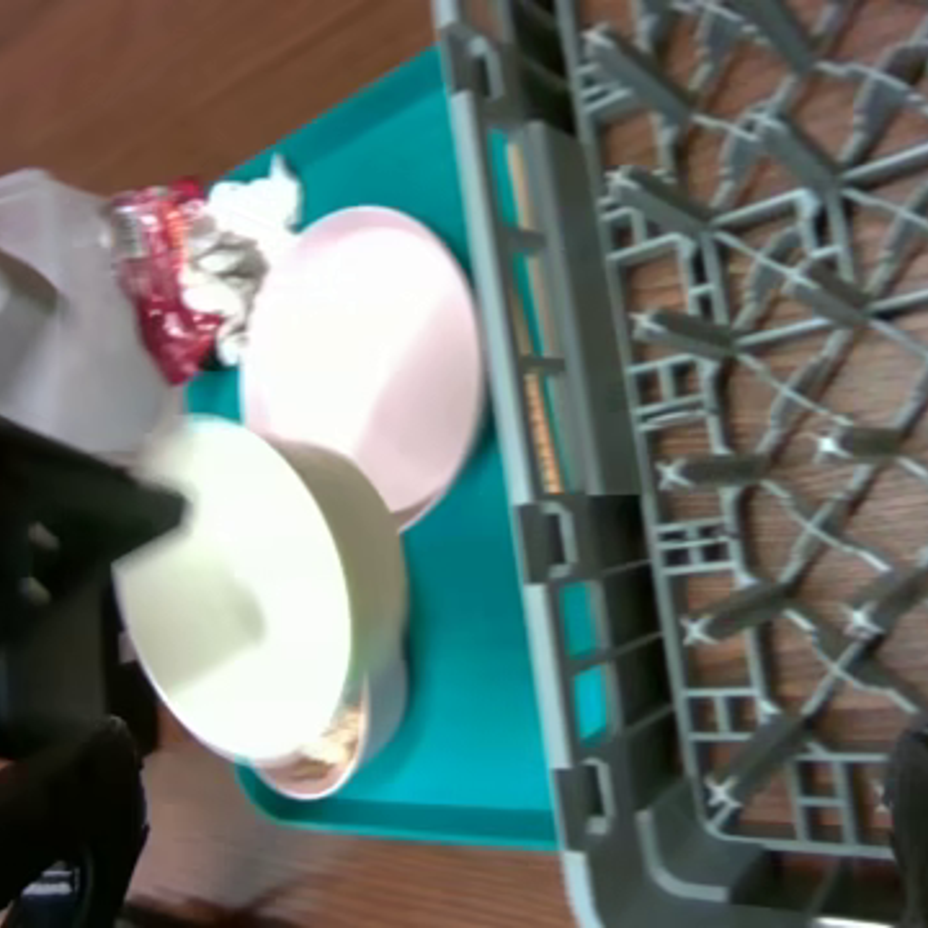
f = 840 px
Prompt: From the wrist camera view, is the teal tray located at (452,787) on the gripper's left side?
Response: Yes

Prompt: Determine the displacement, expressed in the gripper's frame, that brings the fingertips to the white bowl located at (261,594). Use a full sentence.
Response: The gripper should go 100 millimeters to the left, 112 millimeters down and 202 millimeters forward.

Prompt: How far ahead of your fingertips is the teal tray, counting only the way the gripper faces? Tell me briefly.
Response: 265 millimeters or so.

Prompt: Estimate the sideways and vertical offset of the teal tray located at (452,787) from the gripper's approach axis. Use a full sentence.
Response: The gripper should go 36 millimeters to the left and 277 millimeters down.

